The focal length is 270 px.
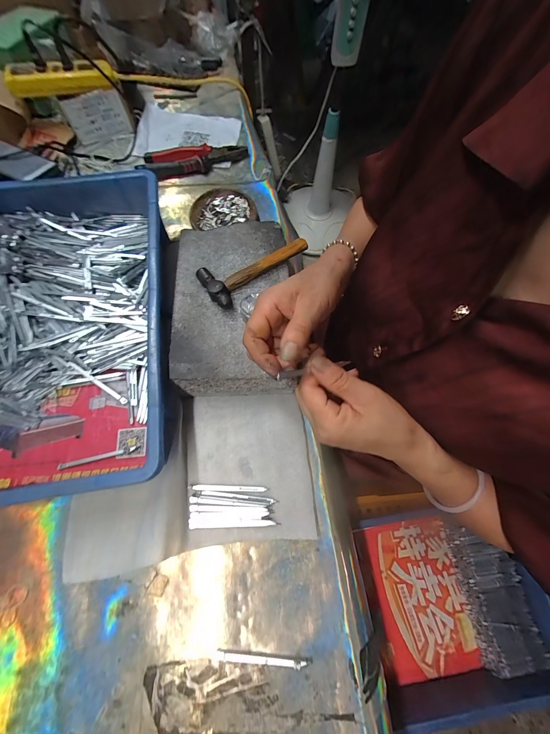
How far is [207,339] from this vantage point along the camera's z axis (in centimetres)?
33.1

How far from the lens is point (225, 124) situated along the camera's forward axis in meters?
0.573

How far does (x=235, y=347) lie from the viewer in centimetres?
33.0

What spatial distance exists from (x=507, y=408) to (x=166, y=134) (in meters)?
0.737

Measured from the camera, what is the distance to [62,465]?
1.056ft

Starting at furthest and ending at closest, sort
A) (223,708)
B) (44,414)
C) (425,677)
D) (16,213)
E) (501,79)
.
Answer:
1. (425,677)
2. (16,213)
3. (44,414)
4. (223,708)
5. (501,79)

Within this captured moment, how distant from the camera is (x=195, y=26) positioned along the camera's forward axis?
65.8cm

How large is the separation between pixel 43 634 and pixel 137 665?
10.2 centimetres

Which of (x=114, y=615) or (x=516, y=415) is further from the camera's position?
(x=114, y=615)

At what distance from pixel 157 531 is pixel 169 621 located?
0.301 feet

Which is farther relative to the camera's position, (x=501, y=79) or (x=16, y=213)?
(x=16, y=213)

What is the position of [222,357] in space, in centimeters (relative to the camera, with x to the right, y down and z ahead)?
(-6.4, -1.2, 32.4)

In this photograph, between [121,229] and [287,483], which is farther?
[121,229]

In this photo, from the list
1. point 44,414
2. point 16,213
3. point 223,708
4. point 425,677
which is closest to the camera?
point 223,708

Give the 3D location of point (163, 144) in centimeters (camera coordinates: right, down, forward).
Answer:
(-23.1, -46.1, 55.6)

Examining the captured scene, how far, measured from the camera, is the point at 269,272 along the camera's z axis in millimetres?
367

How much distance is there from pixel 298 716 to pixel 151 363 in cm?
37.7

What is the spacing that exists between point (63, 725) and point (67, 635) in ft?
0.221

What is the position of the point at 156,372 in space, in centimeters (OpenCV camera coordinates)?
(-13.2, 0.6, 29.9)

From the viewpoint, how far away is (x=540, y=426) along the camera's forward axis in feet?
0.572

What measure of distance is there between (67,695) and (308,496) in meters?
0.293

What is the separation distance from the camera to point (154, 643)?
27.2cm

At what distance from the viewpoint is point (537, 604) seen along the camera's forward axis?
487 millimetres
